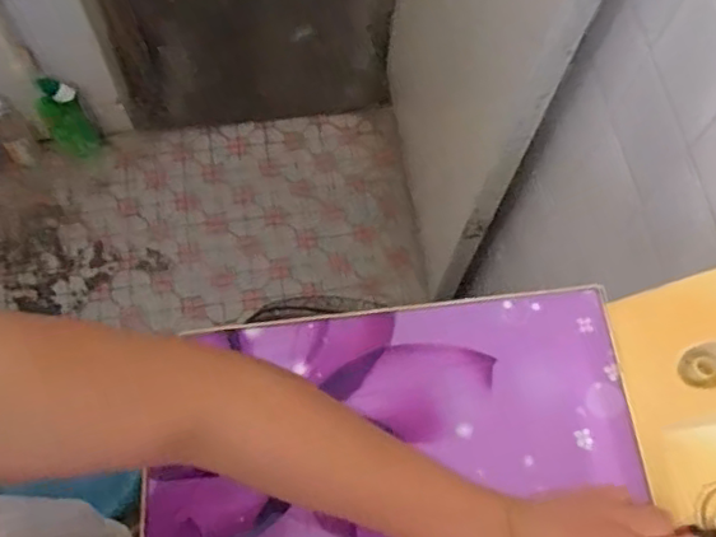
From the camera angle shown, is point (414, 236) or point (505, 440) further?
point (414, 236)

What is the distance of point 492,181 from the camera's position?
1.042m

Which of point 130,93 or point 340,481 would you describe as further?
point 130,93

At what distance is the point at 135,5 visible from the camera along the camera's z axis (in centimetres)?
166.8

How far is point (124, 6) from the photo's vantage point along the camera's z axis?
163.1 centimetres

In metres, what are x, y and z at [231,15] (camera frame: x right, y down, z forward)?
(-0.302, -0.603, 1.733)

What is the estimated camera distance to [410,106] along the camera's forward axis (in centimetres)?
165.1

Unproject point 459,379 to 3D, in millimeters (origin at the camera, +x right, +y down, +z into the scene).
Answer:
(77, 84, 551)

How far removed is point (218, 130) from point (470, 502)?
143.6cm

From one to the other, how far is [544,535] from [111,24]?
61.57 inches

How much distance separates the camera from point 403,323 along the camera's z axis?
1.874ft

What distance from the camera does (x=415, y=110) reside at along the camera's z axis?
64.43 inches

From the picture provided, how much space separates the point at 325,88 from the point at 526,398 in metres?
1.373

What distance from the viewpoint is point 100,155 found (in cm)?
166.7

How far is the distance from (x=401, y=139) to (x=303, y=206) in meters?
0.273

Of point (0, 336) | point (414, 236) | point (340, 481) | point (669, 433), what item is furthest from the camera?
point (414, 236)

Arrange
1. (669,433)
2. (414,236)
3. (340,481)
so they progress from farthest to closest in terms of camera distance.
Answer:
(414,236) → (669,433) → (340,481)

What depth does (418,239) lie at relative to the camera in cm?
157.9

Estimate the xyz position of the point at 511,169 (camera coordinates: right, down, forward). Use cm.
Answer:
(21.2, -13.6, 100.4)

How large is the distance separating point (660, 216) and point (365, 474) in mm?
485

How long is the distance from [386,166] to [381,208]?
0.111 metres

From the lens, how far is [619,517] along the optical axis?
0.452 meters

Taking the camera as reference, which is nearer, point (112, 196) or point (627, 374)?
point (627, 374)
